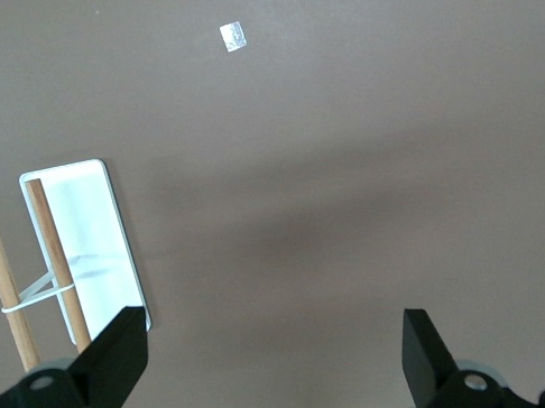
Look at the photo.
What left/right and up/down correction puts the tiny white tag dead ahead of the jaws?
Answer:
Left 7.5 centimeters, then up 17.4 centimeters
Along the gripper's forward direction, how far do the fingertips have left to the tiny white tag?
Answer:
36.1 centimeters
